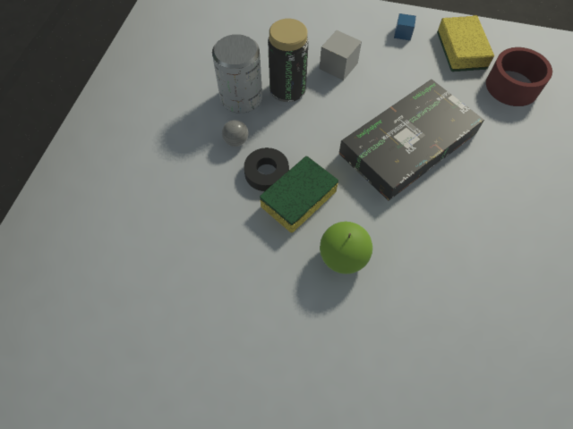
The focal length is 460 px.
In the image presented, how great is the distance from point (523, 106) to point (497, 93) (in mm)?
51

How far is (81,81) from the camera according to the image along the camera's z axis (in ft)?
2.65

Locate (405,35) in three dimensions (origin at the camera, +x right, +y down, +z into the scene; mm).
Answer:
(224, -339, 870)

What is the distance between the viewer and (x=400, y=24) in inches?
33.56

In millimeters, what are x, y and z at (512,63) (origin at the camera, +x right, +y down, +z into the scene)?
(404, -271, 824)

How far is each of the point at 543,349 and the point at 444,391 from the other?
0.15 m

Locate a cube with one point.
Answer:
[339,54]

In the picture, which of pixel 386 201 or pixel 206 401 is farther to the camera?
pixel 386 201

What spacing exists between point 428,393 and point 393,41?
63.0 centimetres

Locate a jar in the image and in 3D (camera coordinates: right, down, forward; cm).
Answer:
[287,59], at (0.2, -24.0, 71.3)

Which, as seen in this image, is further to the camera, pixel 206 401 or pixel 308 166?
pixel 308 166

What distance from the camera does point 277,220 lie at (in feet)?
2.26

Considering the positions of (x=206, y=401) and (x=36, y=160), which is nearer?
(x=206, y=401)

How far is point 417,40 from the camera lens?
0.88 m

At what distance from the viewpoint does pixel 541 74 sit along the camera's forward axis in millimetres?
798

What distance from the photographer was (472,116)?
2.439 feet

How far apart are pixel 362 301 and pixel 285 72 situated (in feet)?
1.24

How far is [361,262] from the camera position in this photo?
611 millimetres

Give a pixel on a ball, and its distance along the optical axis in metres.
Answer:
(235,133), 0.725 metres

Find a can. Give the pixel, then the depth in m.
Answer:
(238, 72), 0.707 m

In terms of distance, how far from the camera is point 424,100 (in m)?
0.76
